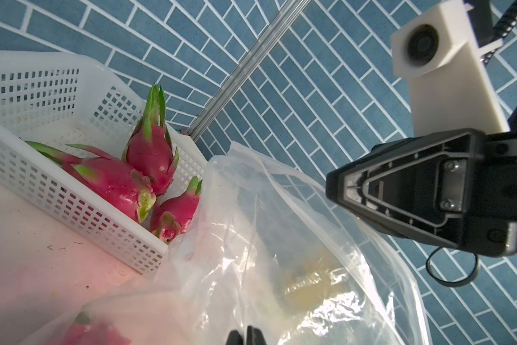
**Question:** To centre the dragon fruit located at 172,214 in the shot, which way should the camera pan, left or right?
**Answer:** left

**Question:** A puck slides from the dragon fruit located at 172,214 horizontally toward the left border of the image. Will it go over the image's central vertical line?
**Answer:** no

